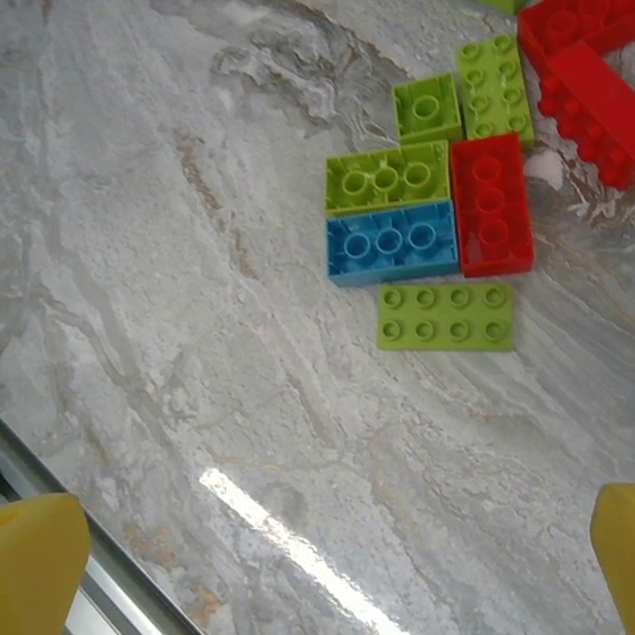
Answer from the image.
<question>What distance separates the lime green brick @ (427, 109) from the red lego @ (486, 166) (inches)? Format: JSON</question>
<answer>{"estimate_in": 1.9}</answer>
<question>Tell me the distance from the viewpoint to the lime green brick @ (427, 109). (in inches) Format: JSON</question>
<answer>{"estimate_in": 10.5}</answer>
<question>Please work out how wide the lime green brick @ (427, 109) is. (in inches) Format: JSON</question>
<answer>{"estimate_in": 1.3}</answer>
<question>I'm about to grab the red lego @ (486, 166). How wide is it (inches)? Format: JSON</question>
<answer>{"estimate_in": 1.3}</answer>
